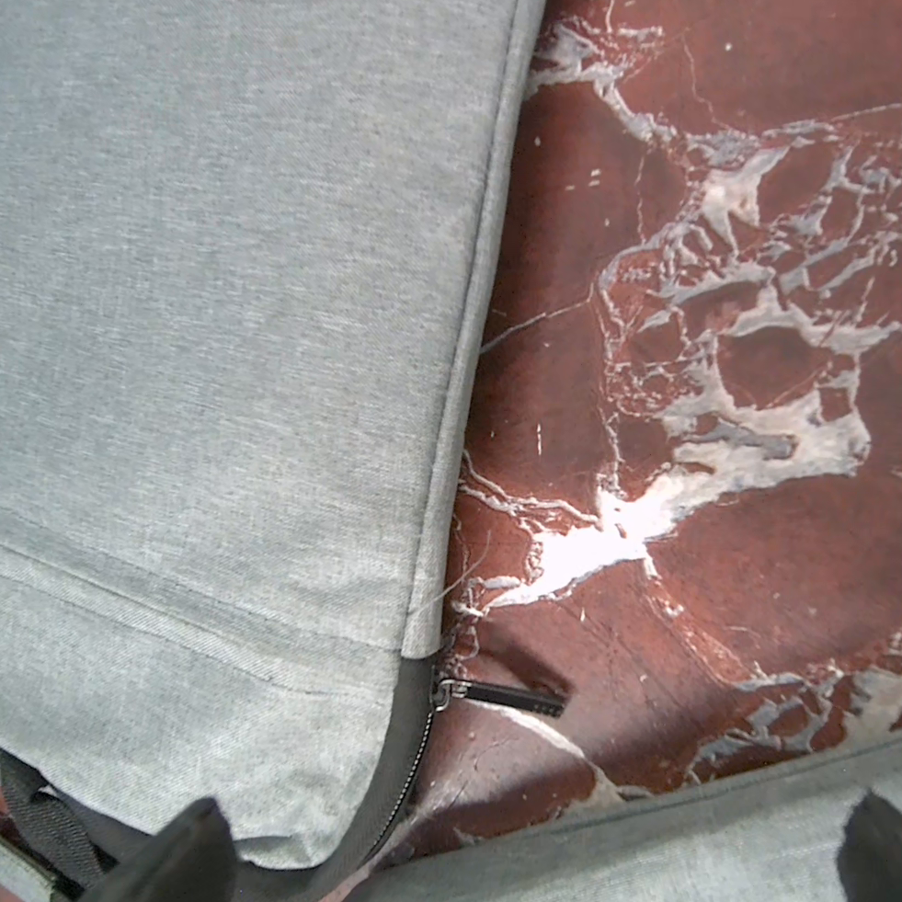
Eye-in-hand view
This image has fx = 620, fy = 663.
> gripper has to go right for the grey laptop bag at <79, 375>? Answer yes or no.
no
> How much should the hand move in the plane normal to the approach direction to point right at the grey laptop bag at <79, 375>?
left: 0.148 m / up: 0.026 m
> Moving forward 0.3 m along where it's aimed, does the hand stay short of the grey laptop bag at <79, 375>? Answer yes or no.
no
